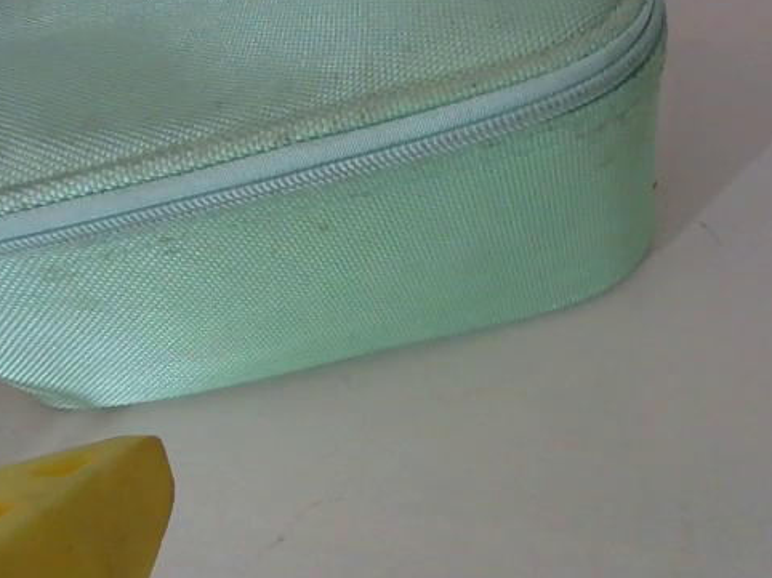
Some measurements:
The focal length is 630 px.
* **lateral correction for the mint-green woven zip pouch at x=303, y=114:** left
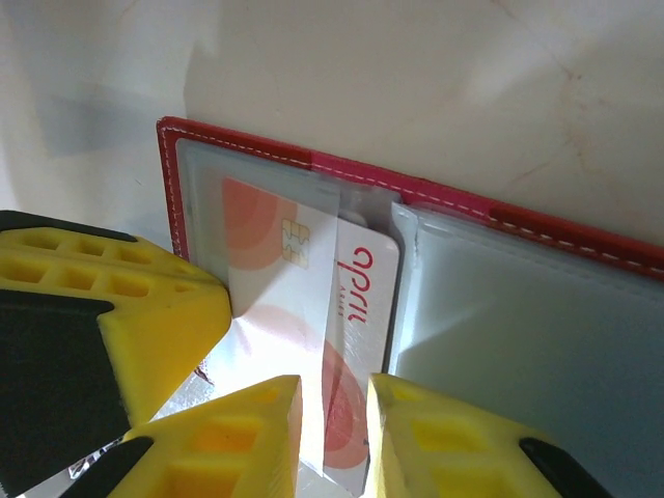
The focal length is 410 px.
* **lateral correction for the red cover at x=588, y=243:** right
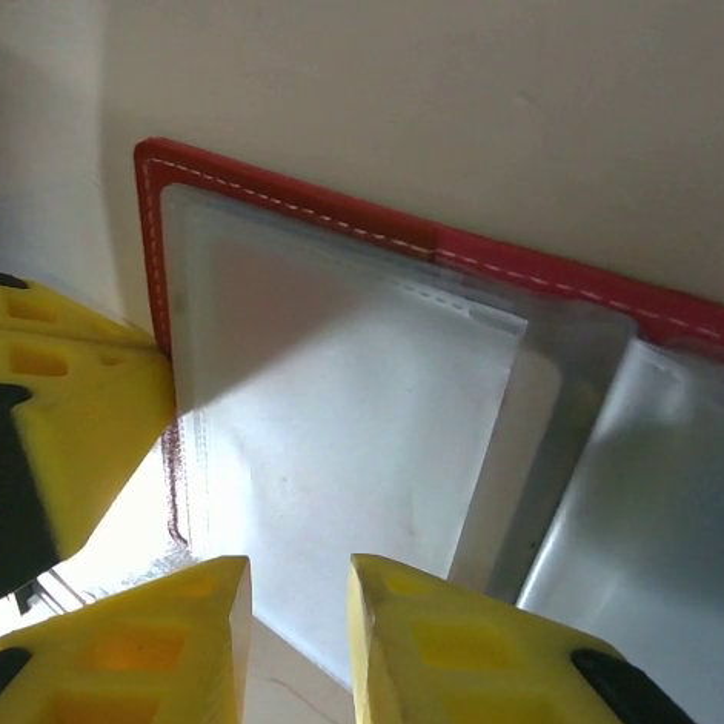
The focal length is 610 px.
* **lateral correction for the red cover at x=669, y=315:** right
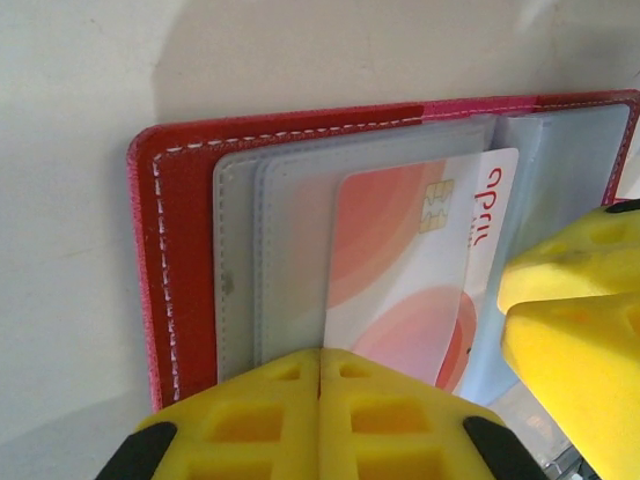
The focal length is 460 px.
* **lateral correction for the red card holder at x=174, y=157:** left
